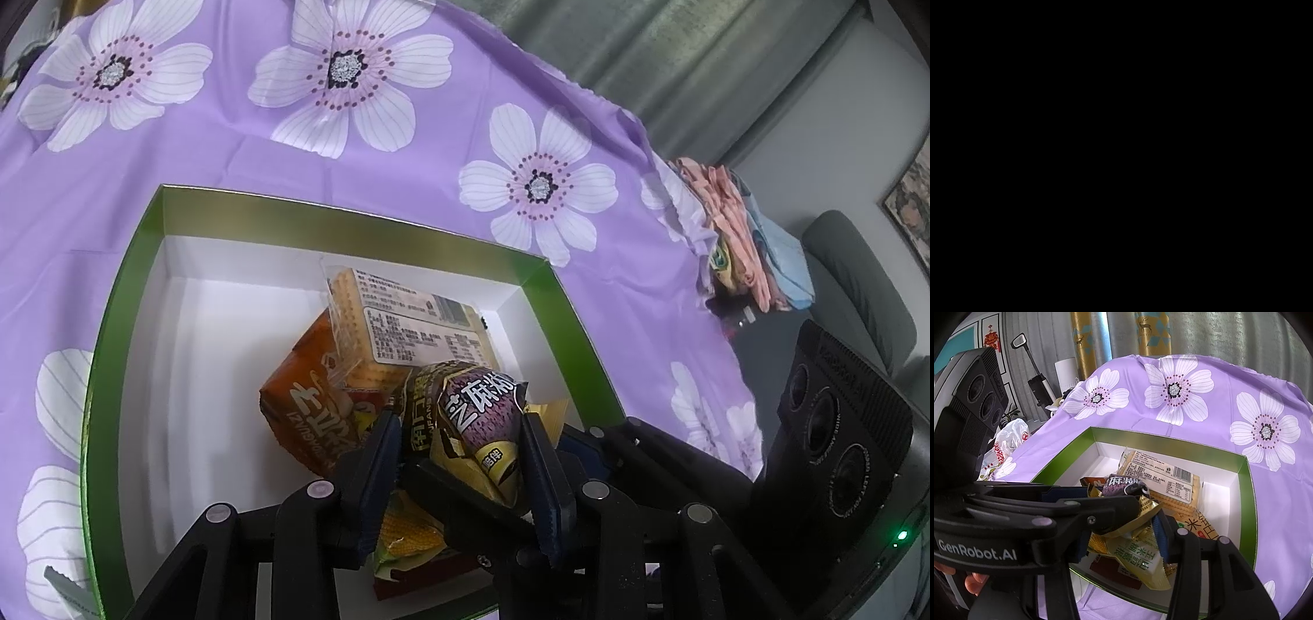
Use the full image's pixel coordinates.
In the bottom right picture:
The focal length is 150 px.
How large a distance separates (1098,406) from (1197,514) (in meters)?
0.476

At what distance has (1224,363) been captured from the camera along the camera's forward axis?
9.44 inches

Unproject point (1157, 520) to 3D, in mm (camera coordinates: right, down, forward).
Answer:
(21, 35, 88)

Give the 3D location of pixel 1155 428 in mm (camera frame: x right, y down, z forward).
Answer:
(79, -96, 355)

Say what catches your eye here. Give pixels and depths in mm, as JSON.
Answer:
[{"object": "green-and-white snack packet", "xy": [1137, 556], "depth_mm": 104}]

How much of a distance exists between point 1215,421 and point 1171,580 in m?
0.383

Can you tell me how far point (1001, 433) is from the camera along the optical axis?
21.05 inches

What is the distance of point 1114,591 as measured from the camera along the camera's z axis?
7.6 centimetres

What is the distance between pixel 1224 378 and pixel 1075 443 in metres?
0.409

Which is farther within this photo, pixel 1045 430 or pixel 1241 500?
pixel 1045 430

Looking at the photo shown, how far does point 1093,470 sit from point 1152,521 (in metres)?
0.194

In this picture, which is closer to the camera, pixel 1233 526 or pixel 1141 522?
pixel 1141 522

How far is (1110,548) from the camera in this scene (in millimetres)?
113

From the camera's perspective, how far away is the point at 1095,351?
0.746 metres

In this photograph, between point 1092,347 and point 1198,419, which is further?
point 1092,347

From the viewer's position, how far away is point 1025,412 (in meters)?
1.715

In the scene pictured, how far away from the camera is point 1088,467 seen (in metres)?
0.272

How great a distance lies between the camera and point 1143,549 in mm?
106
